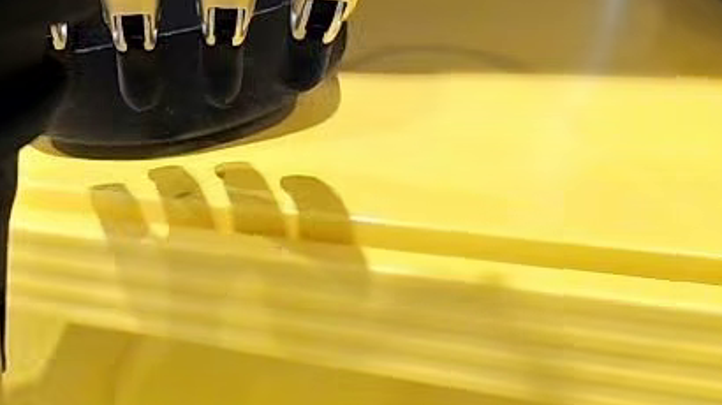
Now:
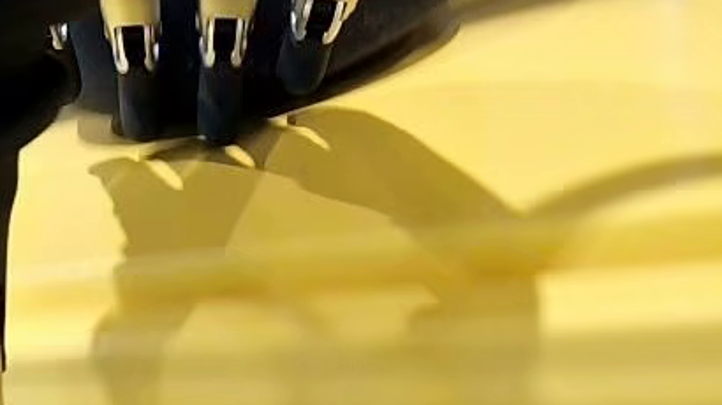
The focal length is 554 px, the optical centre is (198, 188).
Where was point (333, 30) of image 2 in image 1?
on the gripper
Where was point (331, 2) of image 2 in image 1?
on the gripper
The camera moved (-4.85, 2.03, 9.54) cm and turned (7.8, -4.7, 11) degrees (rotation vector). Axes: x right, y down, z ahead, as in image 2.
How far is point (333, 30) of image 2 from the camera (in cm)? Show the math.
Same point in image 1: it moves with the camera, so can't triangulate
Depth: about 13.9 cm
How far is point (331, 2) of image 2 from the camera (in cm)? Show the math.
Same point in image 1: it moves with the camera, so can't triangulate
Depth: about 12.4 cm
